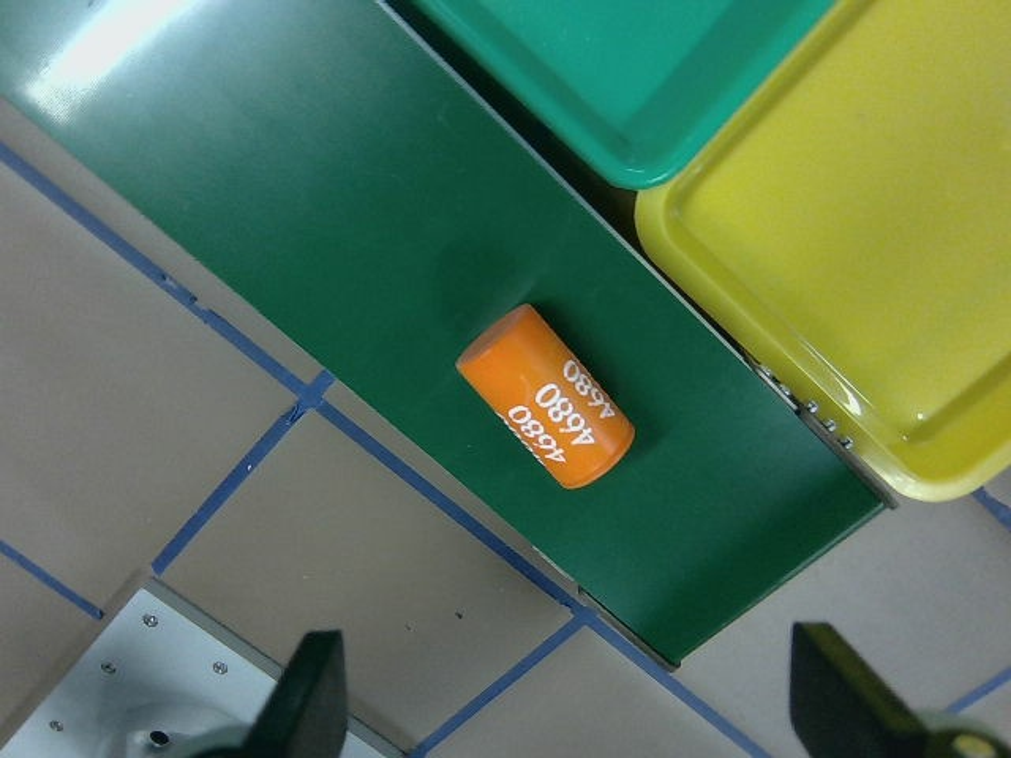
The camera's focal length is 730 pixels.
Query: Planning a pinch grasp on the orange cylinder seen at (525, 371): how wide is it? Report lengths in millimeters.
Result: About 44 mm.
